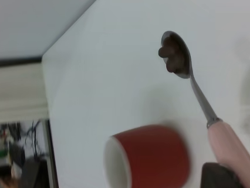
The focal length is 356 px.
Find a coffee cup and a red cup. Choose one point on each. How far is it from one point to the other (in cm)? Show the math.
Coffee cup: at (158, 161), depth ≈ 41.9 cm
Red cup: at (147, 161), depth ≈ 41.3 cm
Difference across the image ≈ 1.5 cm
Depth difference = 41.9 − 41.3 = 0.6 cm
Total distance = √(difference across the image² + depth difference²) = √(1.5² + 0.6²) = 1.6 cm
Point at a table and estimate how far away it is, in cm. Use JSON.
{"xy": [149, 11], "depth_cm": 48.1}
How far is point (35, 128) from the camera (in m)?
1.615
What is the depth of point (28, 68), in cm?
104.2
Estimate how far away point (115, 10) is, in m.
0.572
